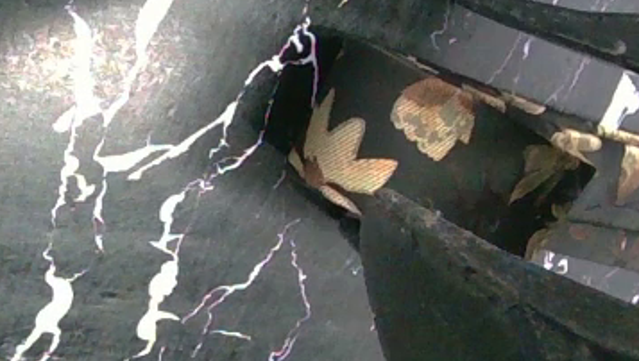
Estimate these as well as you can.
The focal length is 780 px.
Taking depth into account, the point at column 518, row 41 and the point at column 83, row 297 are 16.2 cm apart.
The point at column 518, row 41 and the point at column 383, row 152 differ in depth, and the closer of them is the point at column 383, row 152.
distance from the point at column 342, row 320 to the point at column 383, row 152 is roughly 10.4 cm
